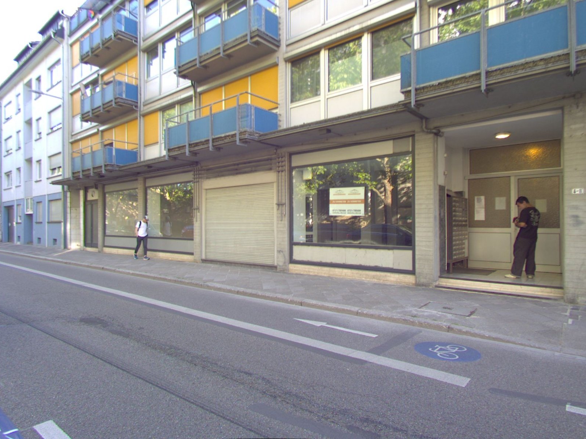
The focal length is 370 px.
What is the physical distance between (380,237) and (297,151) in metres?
6.46

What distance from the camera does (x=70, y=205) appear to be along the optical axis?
20247mm

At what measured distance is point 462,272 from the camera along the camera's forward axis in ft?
28.6

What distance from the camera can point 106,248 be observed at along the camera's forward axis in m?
17.6

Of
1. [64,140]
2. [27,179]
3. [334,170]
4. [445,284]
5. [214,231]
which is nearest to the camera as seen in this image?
[445,284]

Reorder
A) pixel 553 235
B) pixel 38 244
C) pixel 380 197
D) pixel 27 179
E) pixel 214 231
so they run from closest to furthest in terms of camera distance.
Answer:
pixel 553 235, pixel 214 231, pixel 380 197, pixel 38 244, pixel 27 179

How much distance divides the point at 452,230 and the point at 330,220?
11242mm

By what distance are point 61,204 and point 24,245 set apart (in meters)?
9.24

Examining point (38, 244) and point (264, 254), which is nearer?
point (264, 254)

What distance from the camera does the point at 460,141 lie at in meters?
9.25

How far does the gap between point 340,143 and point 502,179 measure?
4091 mm

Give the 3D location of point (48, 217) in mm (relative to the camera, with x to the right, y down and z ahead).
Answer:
(-15790, -104, 22628)

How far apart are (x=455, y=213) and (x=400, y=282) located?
6.52 ft

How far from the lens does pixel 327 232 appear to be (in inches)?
767

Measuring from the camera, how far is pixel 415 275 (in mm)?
8269

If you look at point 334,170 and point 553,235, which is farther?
point 334,170

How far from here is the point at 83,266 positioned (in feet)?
44.6

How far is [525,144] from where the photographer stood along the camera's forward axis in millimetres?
9117

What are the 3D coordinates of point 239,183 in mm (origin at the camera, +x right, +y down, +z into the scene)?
(-1730, -1128, 11735)

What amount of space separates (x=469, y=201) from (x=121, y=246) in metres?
14.4

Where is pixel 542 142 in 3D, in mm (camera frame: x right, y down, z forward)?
(5818, -1753, 8915)

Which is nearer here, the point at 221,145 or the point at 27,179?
the point at 221,145

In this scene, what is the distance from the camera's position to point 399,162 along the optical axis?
9714 millimetres
